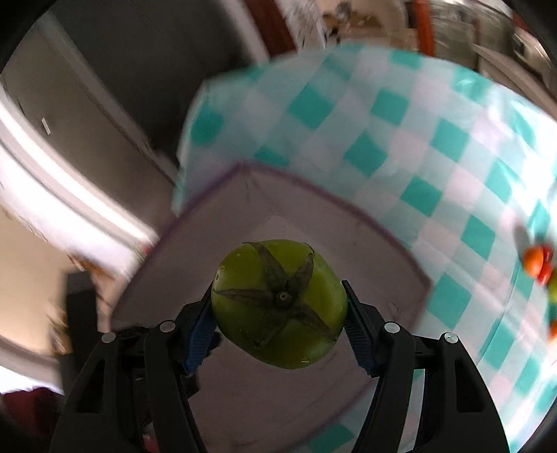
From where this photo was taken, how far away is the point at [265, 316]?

8.1 centimetres

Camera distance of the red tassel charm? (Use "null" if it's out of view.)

null

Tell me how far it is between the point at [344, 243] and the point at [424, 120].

24.8 centimetres

